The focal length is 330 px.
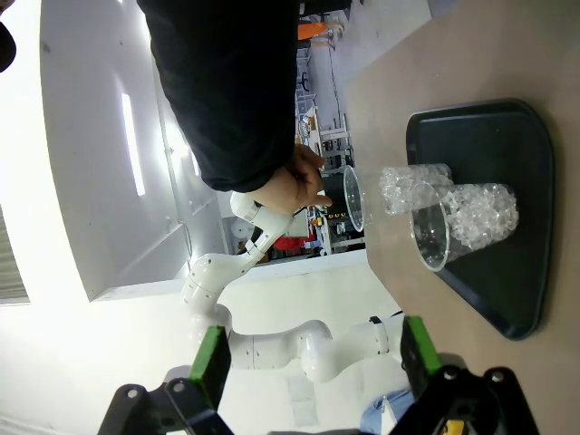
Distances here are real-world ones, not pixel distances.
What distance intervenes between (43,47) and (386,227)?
250.2 centimetres

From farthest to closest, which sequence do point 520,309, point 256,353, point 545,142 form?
point 256,353 > point 520,309 > point 545,142

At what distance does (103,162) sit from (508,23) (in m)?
2.94

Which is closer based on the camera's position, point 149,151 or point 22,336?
point 22,336

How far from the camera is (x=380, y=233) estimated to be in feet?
2.79

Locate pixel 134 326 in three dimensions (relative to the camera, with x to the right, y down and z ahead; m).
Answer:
(-1.090, 0.686, 2.016)

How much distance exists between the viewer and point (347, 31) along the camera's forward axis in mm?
3249

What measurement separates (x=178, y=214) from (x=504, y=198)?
4.33 m

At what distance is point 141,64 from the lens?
10.974ft

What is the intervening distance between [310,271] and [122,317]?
4.407ft

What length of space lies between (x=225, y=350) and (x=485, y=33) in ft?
1.24

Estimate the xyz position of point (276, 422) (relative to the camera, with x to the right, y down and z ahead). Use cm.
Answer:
(-10.8, 151.4, 221.7)

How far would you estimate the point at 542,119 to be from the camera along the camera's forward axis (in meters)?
0.22

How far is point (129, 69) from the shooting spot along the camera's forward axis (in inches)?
118.64

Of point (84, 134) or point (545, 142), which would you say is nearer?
point (545, 142)

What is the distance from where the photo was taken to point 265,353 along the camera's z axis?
866 mm

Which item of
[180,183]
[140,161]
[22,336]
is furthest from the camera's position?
[180,183]

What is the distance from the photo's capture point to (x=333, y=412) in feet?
7.26

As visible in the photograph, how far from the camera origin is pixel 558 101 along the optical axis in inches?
7.59

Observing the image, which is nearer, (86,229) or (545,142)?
(545,142)

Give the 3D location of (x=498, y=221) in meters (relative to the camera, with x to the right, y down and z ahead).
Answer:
(0.207, -0.007, 0.277)

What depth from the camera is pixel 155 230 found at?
11.282 feet

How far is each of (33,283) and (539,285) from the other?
2.84 m
